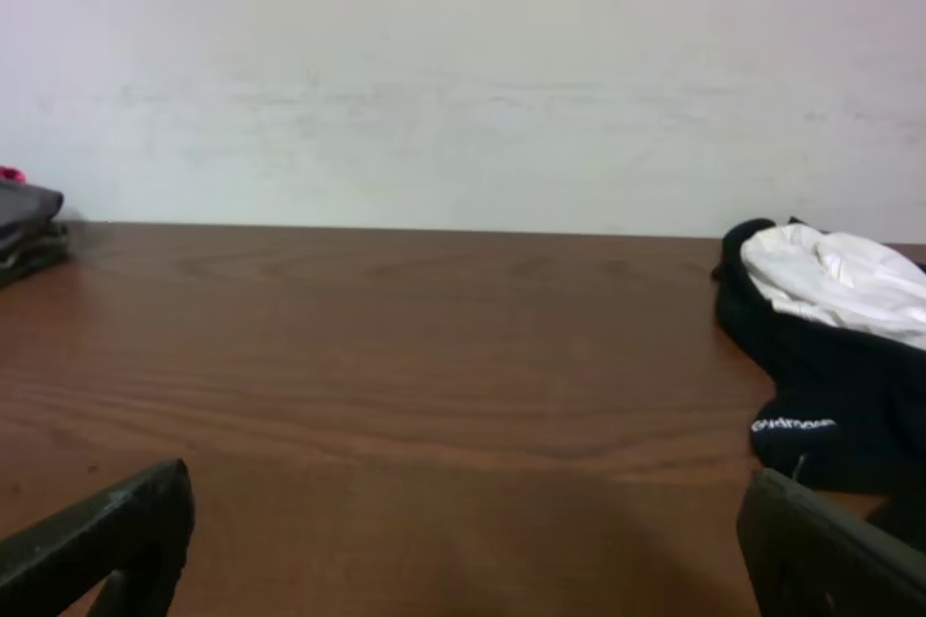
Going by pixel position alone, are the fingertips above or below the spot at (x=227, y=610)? In the camera image, the fingertips are above the spot at (x=227, y=610).
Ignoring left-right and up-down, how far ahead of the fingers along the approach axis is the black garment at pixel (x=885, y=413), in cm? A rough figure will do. 20 centimetres along the approach axis.
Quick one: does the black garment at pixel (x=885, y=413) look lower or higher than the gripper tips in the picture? In the picture, the black garment at pixel (x=885, y=413) appears higher than the gripper tips.
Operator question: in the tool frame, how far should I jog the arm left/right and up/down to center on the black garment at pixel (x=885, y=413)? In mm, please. It's 246 millimetres right and 122 millimetres down in the gripper's frame.
